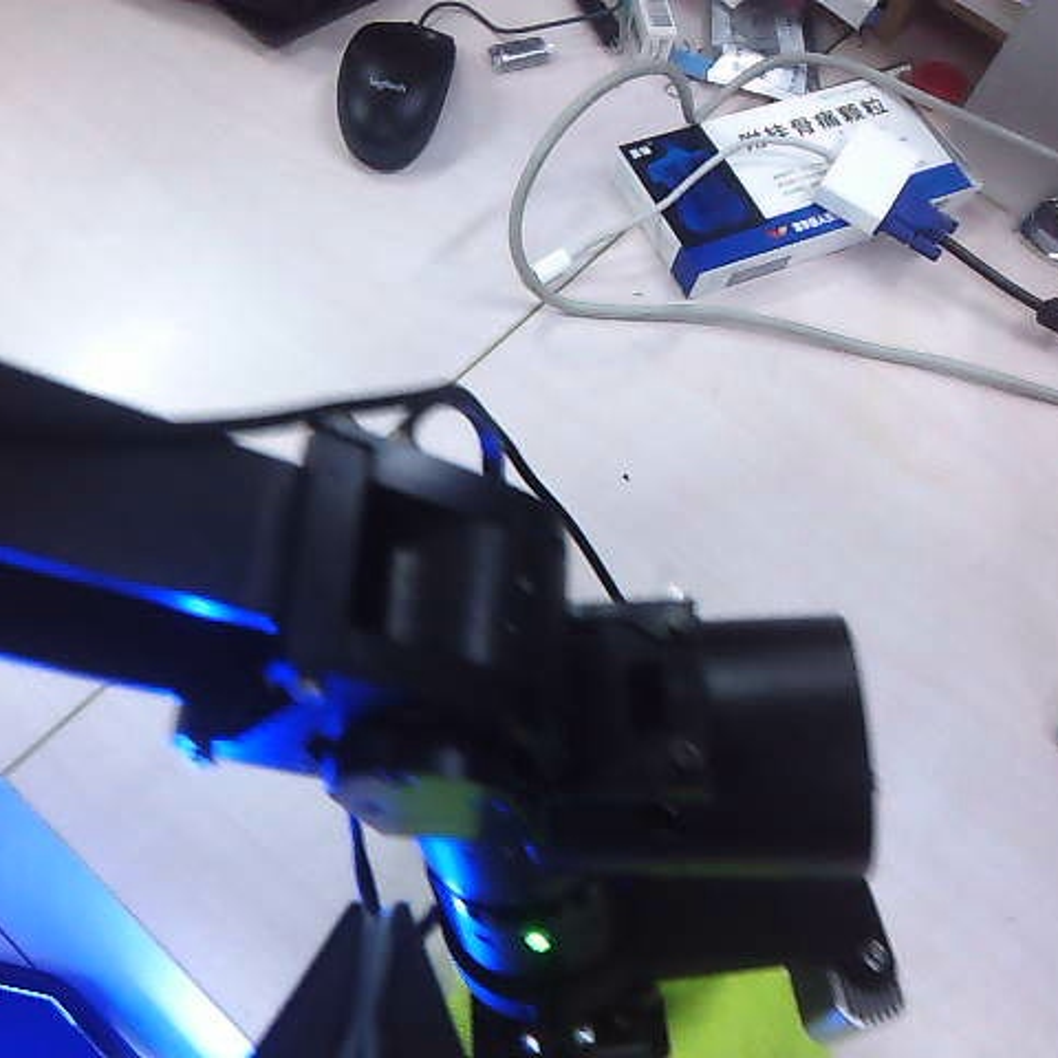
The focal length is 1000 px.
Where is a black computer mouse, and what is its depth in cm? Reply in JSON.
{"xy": [395, 71], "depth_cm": 55.6}
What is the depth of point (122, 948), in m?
1.080
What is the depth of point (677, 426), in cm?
51.3
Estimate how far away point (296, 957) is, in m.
0.387
